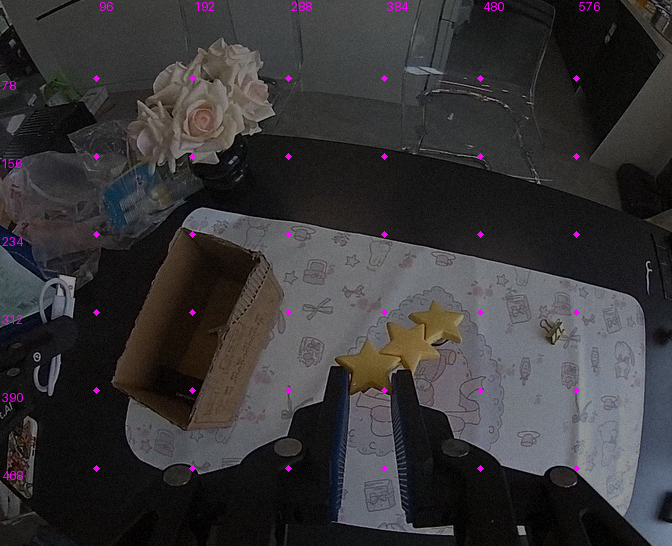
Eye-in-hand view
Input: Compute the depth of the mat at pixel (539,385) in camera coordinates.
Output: 42.1 centimeters
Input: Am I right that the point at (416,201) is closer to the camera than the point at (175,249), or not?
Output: No
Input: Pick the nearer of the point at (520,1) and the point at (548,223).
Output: The point at (548,223)
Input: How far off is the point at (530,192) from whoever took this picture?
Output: 54.1 centimeters
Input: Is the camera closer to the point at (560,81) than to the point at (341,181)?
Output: No
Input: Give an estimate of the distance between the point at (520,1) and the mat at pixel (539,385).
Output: 108.4 centimeters
